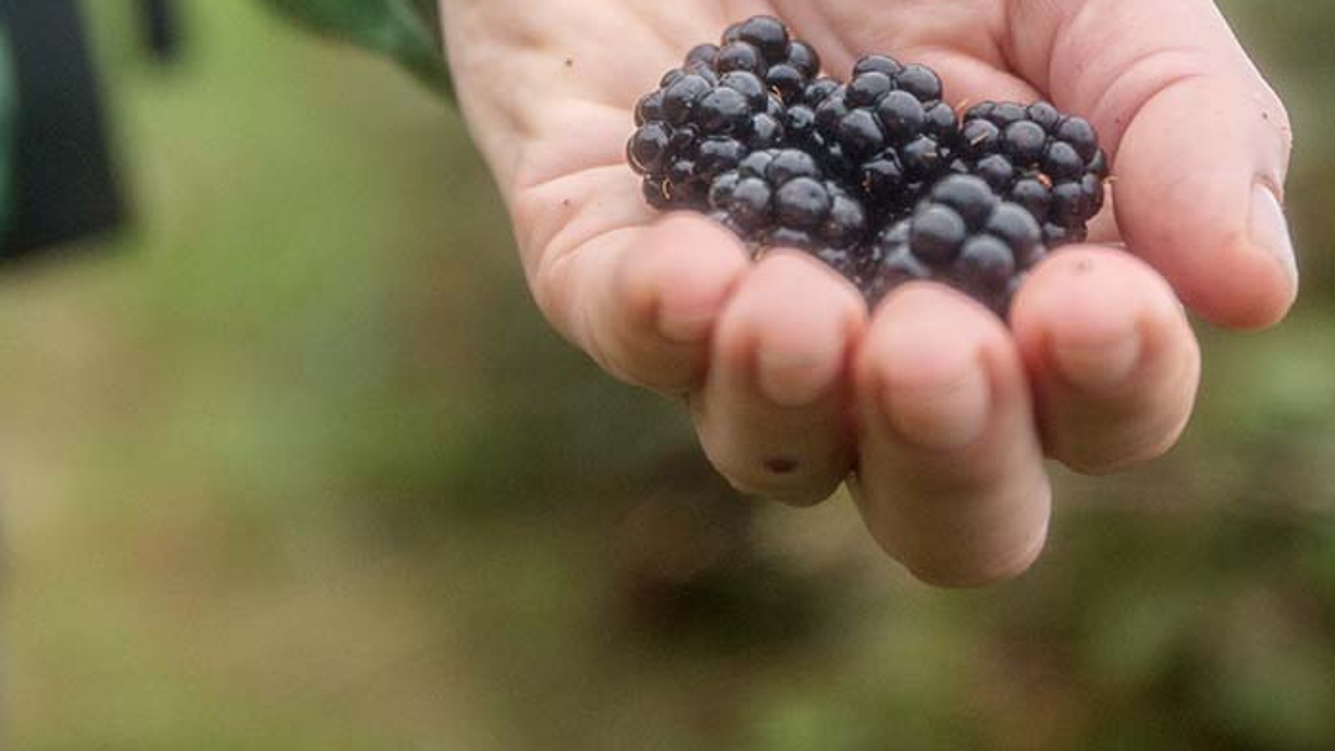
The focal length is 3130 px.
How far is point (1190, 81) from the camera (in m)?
0.41
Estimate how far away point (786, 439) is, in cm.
39.3
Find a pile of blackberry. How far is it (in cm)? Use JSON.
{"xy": [864, 163], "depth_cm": 44.5}
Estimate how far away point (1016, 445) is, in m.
0.39
